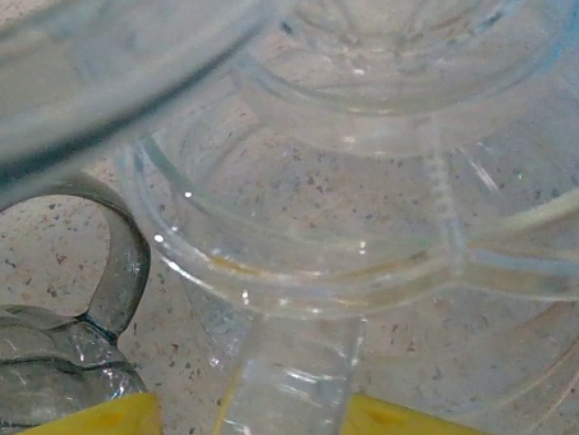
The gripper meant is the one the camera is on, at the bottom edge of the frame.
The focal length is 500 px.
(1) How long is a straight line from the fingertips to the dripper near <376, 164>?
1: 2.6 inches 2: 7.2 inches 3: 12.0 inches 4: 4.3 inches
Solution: 4
